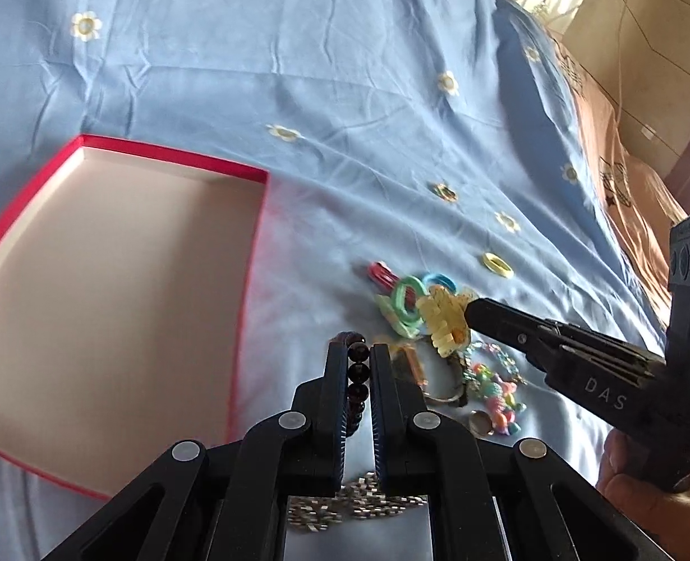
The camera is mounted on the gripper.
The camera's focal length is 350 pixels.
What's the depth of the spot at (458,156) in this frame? Around 21.0 inches.
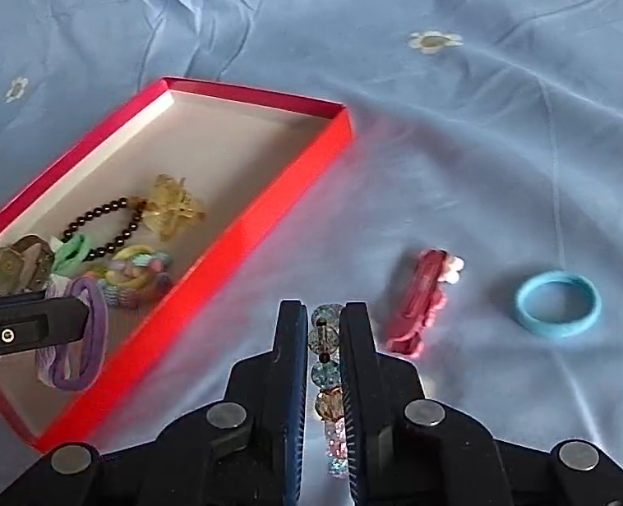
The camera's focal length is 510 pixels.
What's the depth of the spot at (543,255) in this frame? Around 9.1 inches.
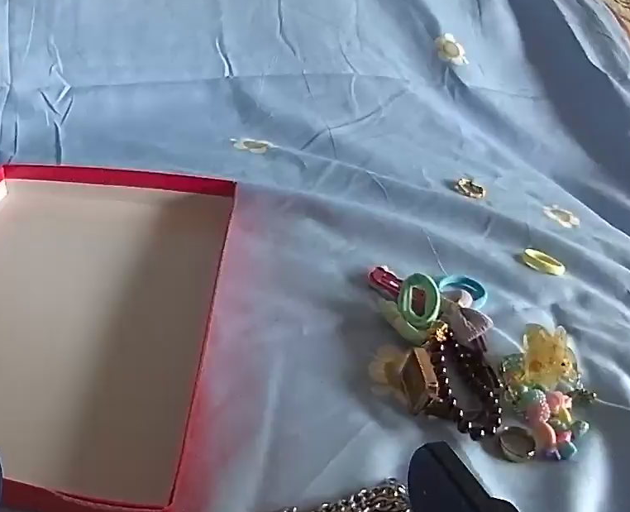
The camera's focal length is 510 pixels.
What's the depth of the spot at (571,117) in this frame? Around 26.4 inches.
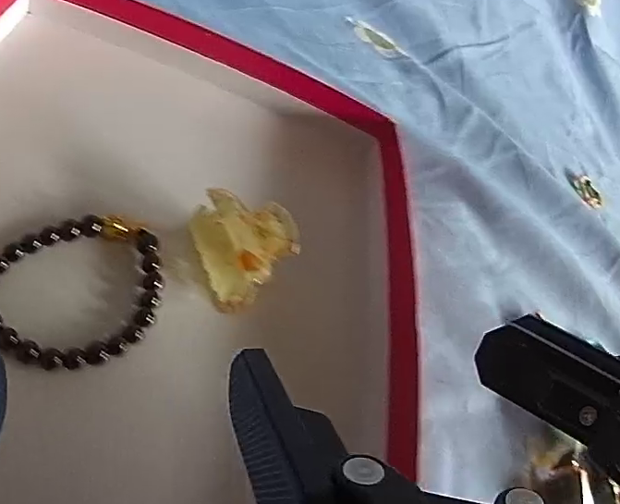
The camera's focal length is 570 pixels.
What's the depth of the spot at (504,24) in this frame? Around 19.2 inches.
